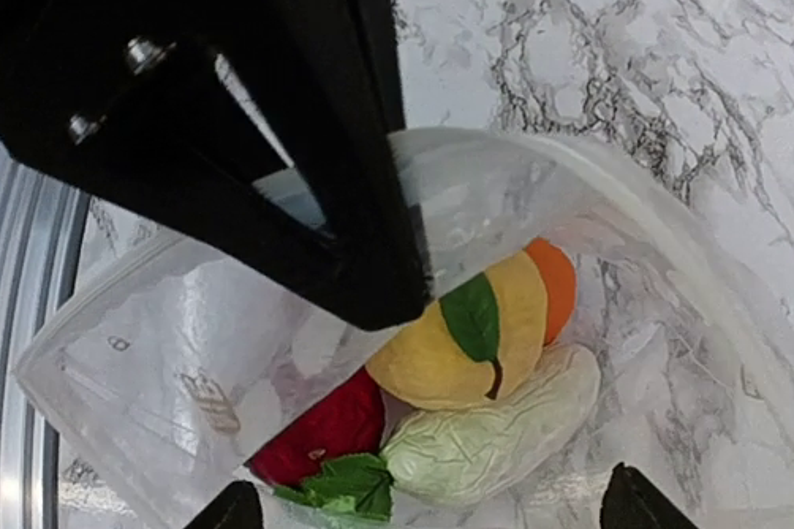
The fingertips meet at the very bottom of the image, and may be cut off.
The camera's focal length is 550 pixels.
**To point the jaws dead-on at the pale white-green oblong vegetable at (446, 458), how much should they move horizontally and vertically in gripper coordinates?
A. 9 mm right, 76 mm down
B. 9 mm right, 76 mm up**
A. 9 mm right, 76 mm down

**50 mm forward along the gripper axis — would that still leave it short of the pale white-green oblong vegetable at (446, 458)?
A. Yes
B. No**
A. Yes

